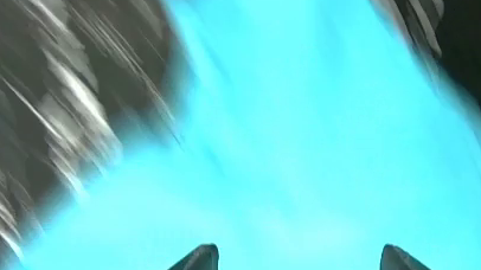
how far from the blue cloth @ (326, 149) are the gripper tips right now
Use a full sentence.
The separation between the fingertips and the blue cloth @ (326, 149) measures 0.14 meters.

